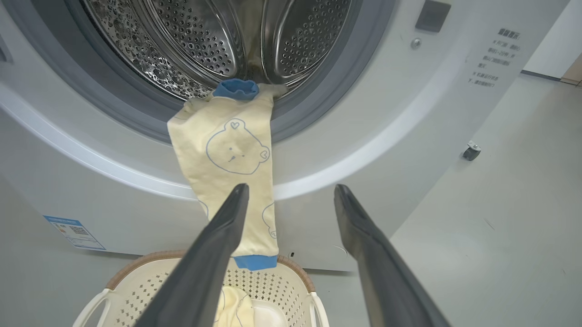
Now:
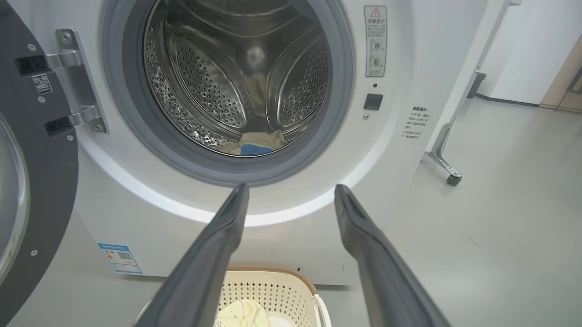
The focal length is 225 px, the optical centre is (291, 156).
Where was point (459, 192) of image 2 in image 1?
[476, 169]
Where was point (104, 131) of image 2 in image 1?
[4, 58]
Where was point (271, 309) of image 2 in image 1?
[257, 297]
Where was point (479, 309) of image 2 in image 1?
[494, 301]
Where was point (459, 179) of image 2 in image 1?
[477, 153]
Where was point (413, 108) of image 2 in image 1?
[500, 31]
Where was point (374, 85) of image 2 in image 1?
out of view
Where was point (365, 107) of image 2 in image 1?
[418, 26]
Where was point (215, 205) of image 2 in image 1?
[181, 174]
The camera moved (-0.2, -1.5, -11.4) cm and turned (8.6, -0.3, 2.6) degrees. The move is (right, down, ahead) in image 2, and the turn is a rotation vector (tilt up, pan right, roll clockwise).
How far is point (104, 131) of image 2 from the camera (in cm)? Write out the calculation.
Match in image 1: (4, 58)
Lens distortion: too large to triangulate
Estimated depth: about 31.7 cm
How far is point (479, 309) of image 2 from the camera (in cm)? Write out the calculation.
Match in image 1: (494, 301)
Lens distortion: too large to triangulate
Estimated depth: about 52.3 cm
